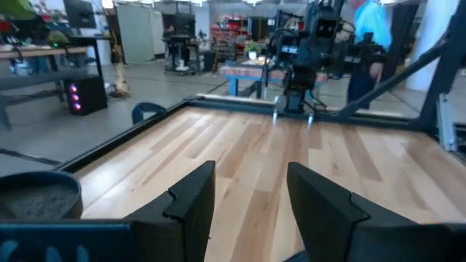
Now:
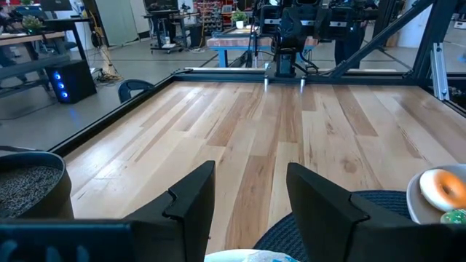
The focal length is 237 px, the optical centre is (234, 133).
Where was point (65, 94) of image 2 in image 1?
[78, 107]
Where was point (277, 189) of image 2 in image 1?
[280, 227]
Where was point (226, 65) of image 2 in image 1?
[236, 93]
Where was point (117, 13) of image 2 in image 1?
[137, 35]
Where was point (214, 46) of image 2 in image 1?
[226, 75]
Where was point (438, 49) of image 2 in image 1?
[445, 100]
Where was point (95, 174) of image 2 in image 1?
[102, 194]
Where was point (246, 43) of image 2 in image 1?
[257, 74]
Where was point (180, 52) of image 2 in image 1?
[193, 75]
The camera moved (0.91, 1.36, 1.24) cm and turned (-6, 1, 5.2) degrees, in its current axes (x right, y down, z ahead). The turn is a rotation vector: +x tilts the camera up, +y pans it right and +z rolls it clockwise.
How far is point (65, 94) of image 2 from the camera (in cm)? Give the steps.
Match in image 1: (78, 107)
Lens distortion: small
Corrected for the turn = (78, 107) rotated by (6, -1, -5.2) degrees = (67, 96)
Parallax in x = 67 − 65 = 2 px, too small to triangulate
Estimated depth ≈ 293.6 cm
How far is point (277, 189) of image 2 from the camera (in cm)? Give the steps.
Match in image 1: (280, 227)
Lens distortion: small
Corrected for the turn = (280, 227) rotated by (6, -1, -5.2) degrees = (281, 195)
Parallax in y = 195 − 189 = 6 px, too small to triangulate
Estimated depth ≈ 32.2 cm
